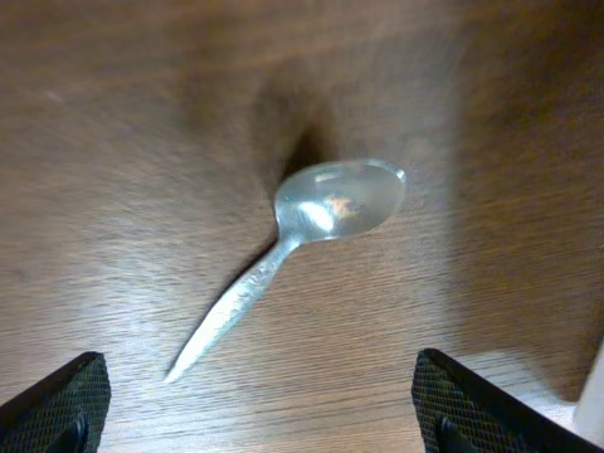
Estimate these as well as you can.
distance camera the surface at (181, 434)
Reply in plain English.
The scene depth at the surface at (181, 434) is 7.5 inches.
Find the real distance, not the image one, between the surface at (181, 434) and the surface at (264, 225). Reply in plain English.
The direct distance between the surface at (181, 434) and the surface at (264, 225) works out to 5.1 inches.
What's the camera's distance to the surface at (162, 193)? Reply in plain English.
From the lens, the surface at (162, 193) is about 4.5 inches away.
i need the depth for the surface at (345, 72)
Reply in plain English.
The depth of the surface at (345, 72) is 3.9 inches.
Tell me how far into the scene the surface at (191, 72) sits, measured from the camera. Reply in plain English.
Looking through the camera, the surface at (191, 72) is about 3.8 inches away.
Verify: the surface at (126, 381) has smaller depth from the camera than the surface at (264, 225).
No.
